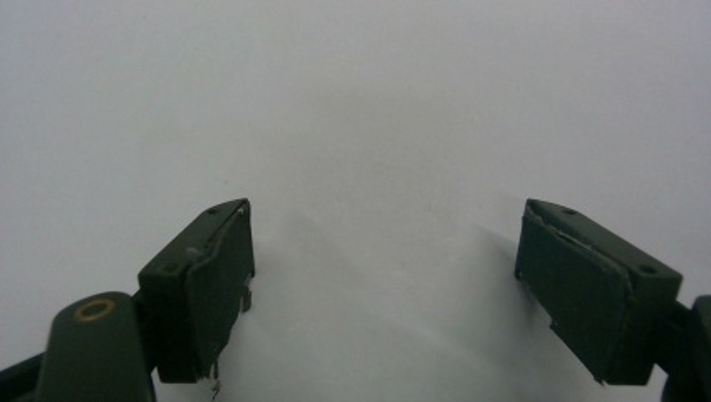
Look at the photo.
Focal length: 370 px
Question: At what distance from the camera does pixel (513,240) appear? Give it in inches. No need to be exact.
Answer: 5 inches

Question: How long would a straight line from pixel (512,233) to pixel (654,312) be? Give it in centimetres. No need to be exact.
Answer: 7 centimetres

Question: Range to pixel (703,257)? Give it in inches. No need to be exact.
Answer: 5 inches

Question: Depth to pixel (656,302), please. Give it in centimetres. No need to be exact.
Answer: 6 centimetres

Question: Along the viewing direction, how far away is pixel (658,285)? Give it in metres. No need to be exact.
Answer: 0.06 metres

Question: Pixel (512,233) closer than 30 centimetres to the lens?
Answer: yes

